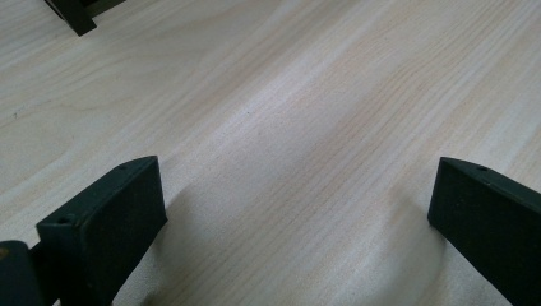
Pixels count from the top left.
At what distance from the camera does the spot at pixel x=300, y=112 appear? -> 0.164 m
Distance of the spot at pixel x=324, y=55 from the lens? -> 0.183 m
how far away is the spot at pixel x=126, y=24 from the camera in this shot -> 0.202 m
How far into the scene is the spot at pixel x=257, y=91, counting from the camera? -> 0.171 m
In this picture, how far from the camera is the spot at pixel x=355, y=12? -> 0.203 m
